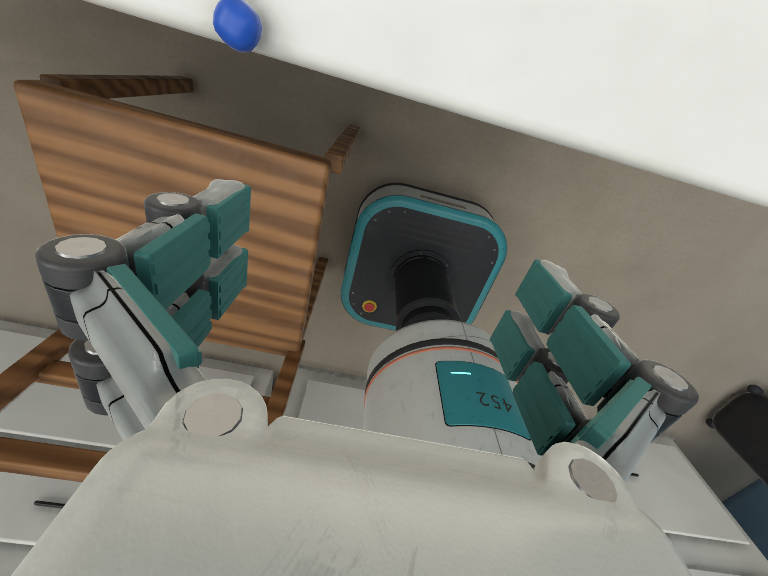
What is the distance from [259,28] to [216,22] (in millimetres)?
31

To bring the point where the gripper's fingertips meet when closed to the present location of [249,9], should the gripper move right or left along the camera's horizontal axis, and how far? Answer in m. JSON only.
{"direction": "left", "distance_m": 0.105}

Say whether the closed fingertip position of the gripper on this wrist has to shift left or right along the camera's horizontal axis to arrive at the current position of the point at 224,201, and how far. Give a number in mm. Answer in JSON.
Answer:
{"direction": "left", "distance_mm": 54}

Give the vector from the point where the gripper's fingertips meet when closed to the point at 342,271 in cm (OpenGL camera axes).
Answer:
(-15.8, 5.5, -111.1)

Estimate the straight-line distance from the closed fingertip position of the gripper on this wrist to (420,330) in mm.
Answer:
471

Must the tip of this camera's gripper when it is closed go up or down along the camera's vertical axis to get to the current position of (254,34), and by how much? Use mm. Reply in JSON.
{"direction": "up", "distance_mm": 195}

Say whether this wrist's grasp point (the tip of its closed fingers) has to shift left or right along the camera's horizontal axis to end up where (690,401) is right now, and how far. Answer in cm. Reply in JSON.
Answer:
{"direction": "right", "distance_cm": 7.6}

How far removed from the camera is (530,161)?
104.2cm

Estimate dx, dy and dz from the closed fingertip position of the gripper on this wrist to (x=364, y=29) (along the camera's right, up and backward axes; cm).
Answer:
(-1.7, 21.3, -13.4)

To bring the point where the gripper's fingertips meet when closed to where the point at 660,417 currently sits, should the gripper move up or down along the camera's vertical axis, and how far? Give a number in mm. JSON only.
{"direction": "down", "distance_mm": 40}

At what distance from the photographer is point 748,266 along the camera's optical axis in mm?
1232

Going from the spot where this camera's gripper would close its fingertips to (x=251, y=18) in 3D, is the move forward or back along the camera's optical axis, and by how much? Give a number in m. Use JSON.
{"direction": "forward", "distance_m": 0.109}

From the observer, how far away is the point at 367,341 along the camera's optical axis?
4.742 feet

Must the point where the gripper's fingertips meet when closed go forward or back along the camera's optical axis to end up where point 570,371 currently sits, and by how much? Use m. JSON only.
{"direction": "back", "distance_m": 0.040}

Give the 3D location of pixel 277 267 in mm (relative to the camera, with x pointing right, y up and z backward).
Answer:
(-219, 42, -682)

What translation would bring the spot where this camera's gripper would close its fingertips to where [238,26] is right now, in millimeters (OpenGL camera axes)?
(-113, 195, -108)

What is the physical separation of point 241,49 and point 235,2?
0.029 m

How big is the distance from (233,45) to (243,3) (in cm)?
3.0

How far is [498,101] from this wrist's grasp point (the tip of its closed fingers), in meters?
0.256

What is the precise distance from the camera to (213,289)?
0.122m
